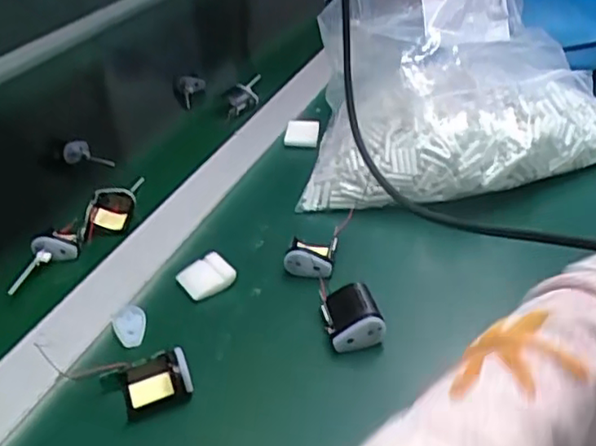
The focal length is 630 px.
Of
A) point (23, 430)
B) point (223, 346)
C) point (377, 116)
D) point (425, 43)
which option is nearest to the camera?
point (23, 430)

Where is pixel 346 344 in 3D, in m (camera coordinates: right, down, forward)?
(0.032, 0.080, 0.410)

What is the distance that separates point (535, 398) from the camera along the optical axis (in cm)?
21.8

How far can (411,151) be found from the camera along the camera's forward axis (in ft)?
1.709

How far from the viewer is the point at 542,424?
0.209 metres

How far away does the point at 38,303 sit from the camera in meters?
0.563

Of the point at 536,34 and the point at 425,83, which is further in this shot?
the point at 536,34

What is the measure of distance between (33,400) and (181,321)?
0.344 feet

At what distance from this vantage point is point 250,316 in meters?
0.459

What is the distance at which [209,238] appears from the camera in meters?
0.521

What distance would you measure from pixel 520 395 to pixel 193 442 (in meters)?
0.219

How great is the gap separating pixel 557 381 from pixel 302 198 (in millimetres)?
351

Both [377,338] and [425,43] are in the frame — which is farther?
[425,43]

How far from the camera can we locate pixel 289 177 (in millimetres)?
613

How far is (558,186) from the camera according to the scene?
55.3 centimetres

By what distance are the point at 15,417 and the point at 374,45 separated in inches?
16.94

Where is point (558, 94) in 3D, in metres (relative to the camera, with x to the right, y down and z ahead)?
(0.239, -0.118, 0.565)

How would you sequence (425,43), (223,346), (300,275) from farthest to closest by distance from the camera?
(425,43) > (300,275) > (223,346)

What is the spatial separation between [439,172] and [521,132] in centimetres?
8.1

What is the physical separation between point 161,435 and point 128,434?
0.063 ft

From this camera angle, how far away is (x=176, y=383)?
1.277ft

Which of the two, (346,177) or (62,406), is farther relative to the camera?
(346,177)

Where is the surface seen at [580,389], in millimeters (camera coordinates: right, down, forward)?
(104, 62, 227)
